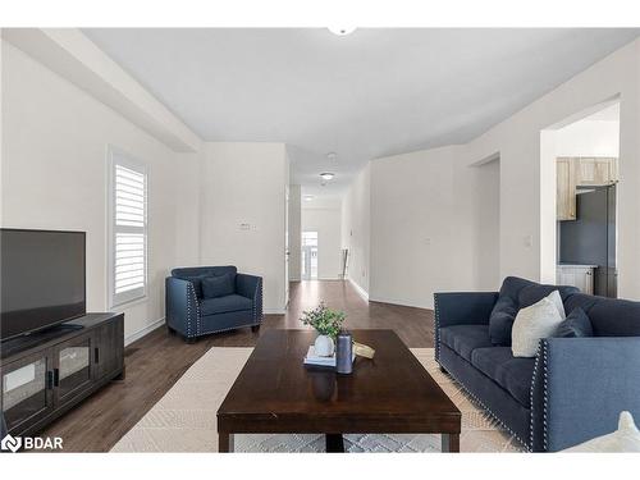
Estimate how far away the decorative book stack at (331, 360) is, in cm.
216.2
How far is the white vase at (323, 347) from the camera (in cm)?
224.0
